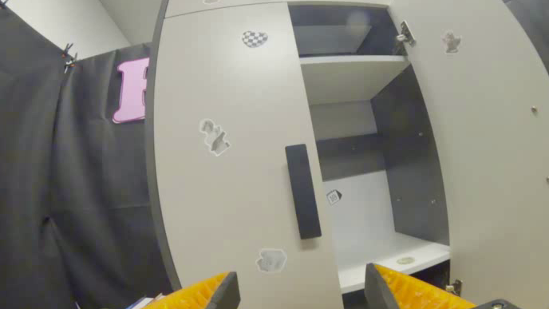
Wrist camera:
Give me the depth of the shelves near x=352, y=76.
approximately 52.7 cm
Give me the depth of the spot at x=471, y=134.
approximately 31.5 cm
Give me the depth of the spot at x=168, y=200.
approximately 37.0 cm
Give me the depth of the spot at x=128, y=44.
approximately 244.3 cm
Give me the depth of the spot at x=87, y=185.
approximately 85.4 cm
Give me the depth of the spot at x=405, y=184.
approximately 57.6 cm
